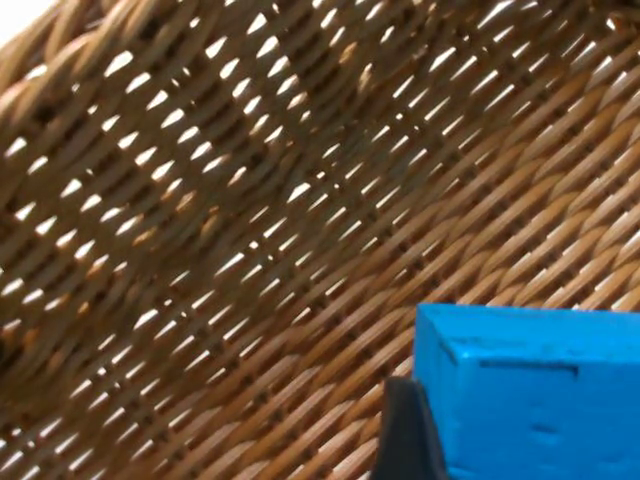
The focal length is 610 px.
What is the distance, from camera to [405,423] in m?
0.10

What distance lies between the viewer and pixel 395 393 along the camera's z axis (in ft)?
0.36

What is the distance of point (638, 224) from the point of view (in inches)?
8.30

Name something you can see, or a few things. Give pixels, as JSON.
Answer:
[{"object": "basket weave", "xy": [201, 200]}, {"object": "blue cube", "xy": [530, 391]}]
